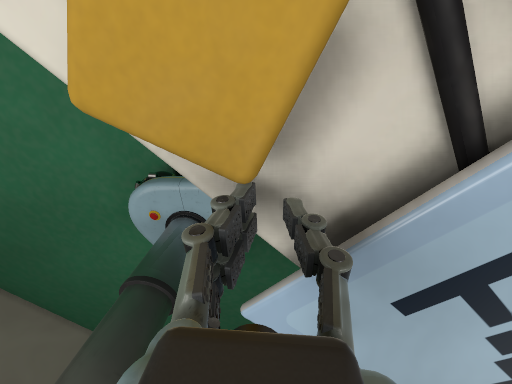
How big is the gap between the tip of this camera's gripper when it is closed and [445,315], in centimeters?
18.6

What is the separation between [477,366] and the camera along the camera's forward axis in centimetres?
21.6

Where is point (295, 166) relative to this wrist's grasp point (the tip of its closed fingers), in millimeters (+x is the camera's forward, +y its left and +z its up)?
(5, -20, 35)

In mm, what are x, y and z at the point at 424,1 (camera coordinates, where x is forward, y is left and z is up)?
(97, -82, 93)

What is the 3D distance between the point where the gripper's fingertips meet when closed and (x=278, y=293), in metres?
0.082

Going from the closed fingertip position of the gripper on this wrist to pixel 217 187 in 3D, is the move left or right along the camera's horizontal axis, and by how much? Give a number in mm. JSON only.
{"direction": "left", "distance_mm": 42}

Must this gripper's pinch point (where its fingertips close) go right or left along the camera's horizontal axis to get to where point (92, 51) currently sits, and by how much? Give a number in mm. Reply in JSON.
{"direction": "left", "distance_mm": 70}

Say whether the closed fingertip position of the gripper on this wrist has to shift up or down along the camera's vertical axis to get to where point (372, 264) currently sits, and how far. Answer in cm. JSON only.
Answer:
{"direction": "down", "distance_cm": 3.9}

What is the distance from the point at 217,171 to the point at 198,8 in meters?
0.058

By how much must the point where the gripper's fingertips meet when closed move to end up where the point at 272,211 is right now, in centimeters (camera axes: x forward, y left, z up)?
(2.6, -0.4, -0.1)

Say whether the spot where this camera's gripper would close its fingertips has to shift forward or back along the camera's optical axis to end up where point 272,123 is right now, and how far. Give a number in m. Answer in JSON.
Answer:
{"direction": "back", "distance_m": 0.065}

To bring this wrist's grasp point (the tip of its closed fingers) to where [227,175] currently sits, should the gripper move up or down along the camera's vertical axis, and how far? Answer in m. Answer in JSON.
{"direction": "up", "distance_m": 0.024}

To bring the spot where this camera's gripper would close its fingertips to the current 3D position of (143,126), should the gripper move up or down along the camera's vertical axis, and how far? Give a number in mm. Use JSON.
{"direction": "up", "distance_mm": 44}

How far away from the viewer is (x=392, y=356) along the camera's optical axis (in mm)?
216

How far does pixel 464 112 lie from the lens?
114 mm

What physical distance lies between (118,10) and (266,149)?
2.73 inches

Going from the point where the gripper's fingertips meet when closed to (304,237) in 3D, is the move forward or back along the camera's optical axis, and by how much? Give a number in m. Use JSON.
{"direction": "back", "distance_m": 0.038}

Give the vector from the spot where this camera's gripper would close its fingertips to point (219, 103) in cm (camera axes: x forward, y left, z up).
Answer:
(-6.7, 2.4, 5.0)

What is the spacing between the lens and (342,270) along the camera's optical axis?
0.087 meters

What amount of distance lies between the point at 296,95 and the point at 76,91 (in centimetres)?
8.8
